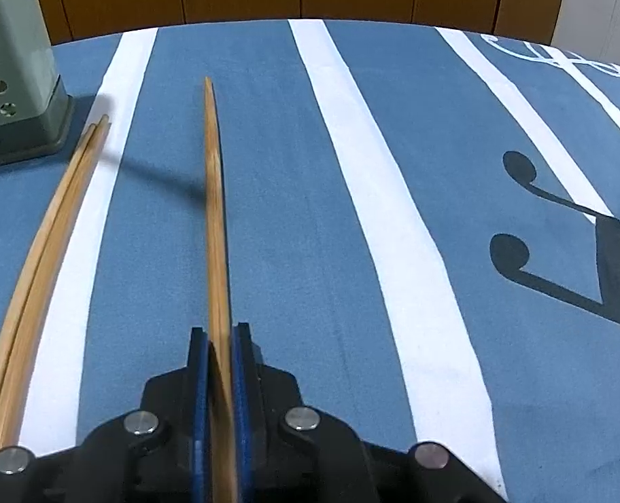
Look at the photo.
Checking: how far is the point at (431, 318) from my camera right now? 14.4 cm
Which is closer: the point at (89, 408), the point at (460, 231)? The point at (89, 408)
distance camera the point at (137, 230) 15.7 cm
